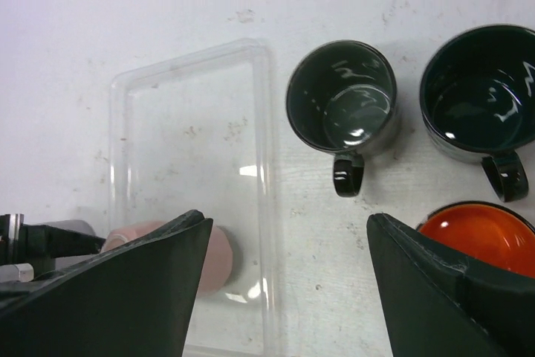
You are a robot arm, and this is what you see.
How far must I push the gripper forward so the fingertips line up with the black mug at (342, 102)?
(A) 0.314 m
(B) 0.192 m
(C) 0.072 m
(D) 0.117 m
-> B
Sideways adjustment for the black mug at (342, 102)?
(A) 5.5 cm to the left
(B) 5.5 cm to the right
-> B
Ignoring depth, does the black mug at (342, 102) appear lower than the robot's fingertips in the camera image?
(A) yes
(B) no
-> B
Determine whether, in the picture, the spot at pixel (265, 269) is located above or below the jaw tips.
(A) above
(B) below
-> B
